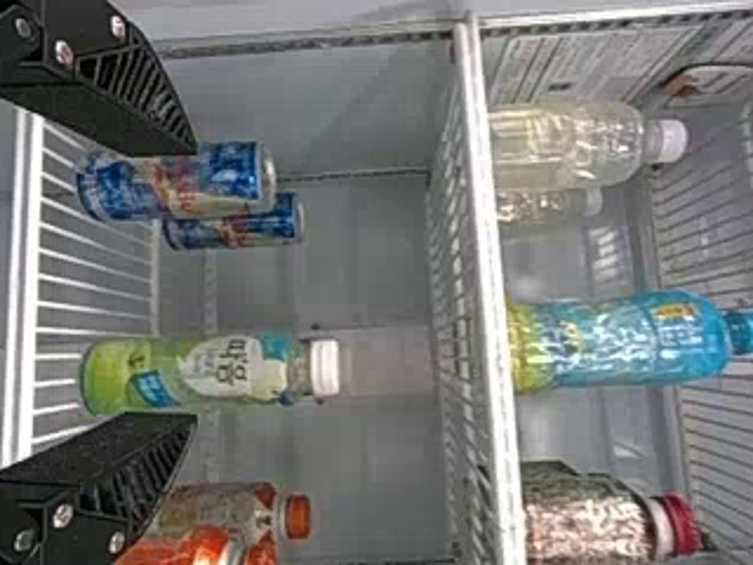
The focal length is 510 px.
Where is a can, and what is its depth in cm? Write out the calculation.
Pixel: (274, 229)
Edges: (166, 233), (301, 216)
Size in the image = sqrt((301 - 166)^2 + (233 - 216)^2) = 136 px
Real size: about 13.2 cm
Distance = focal length * real size / size in the image = 510 * 13.2 / 136 = 49.5 cm
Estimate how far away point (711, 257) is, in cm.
54.7
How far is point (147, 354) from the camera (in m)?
0.357
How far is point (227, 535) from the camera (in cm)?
35.0
